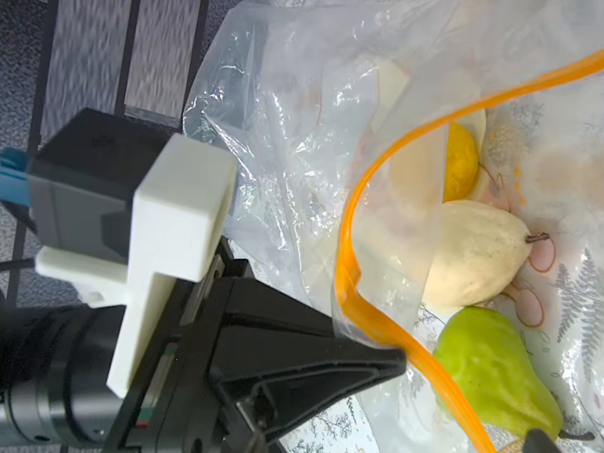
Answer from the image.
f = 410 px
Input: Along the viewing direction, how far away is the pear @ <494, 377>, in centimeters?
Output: about 23.7 cm
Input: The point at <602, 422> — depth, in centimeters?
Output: about 21.8 cm
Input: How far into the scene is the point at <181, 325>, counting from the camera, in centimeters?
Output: about 17.4 cm
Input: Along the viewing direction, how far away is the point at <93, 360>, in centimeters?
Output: about 18.7 cm
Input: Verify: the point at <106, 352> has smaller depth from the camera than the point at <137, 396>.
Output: no
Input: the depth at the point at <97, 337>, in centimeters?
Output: about 18.9 cm
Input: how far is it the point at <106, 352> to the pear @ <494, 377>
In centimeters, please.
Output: about 20.5 cm
